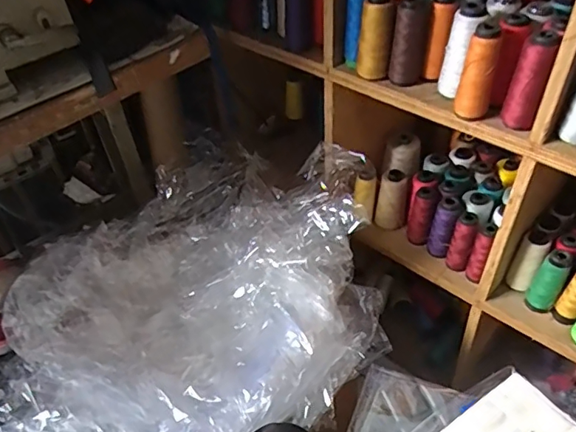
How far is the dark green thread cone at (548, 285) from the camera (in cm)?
80.6
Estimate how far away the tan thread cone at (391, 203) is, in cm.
97.0
